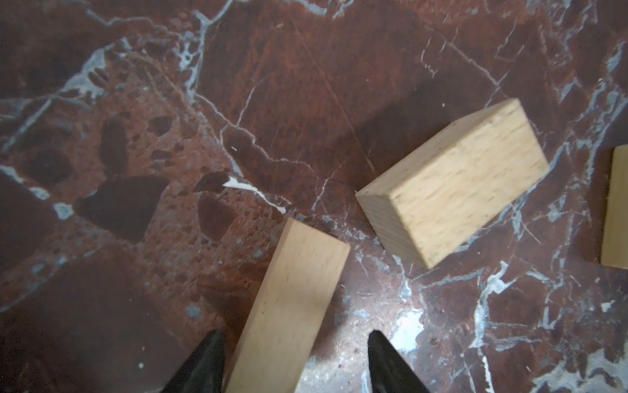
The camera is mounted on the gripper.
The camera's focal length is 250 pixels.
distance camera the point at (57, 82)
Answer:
8.6 cm.
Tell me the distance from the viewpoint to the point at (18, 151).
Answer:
8.3 cm.
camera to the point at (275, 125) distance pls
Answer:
10.3 cm.
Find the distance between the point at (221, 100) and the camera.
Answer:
9.9 cm.
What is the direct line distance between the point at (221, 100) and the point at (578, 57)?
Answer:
18.2 cm.
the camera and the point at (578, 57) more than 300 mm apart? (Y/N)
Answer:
N.
